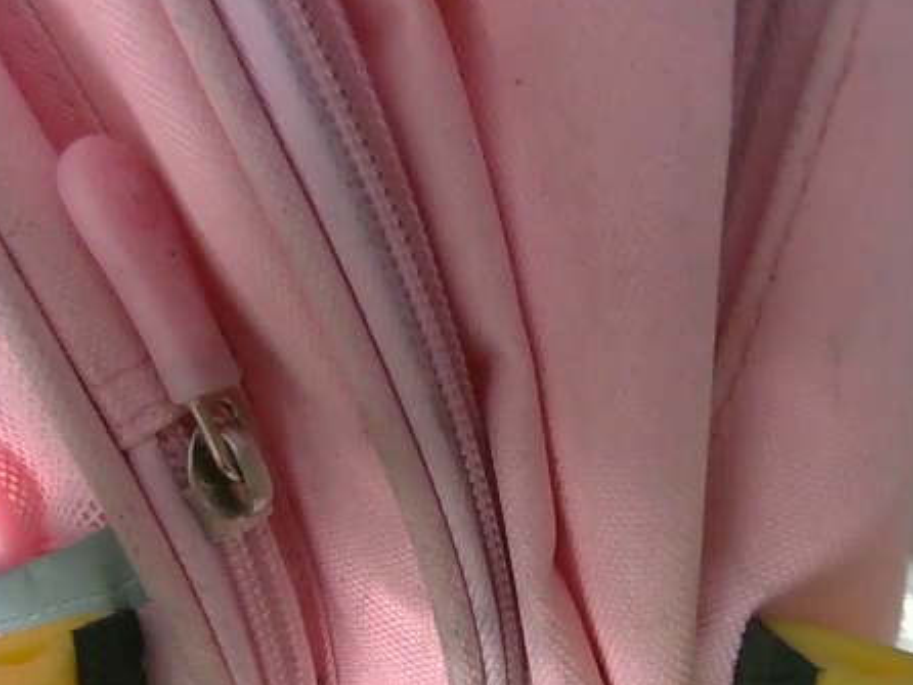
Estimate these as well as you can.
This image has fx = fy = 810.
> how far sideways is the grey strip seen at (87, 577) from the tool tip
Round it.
Left 4 centimetres
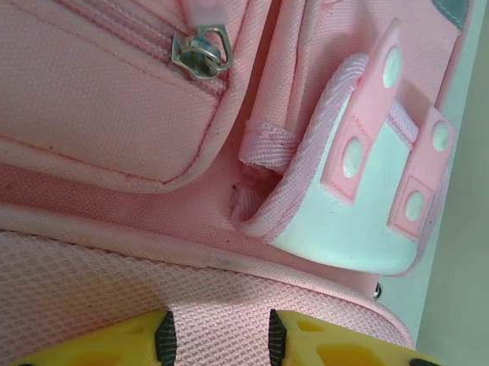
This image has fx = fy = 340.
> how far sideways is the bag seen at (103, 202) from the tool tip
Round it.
Left 3 centimetres
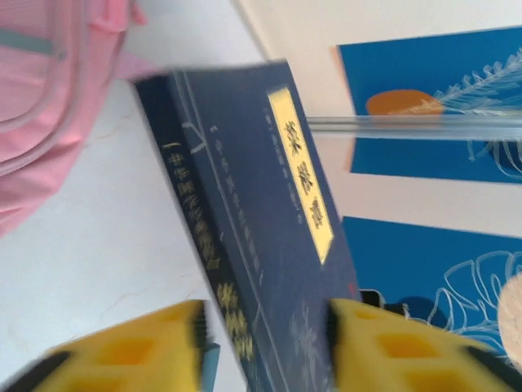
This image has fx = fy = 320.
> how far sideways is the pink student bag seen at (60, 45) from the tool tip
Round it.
Left 13 centimetres
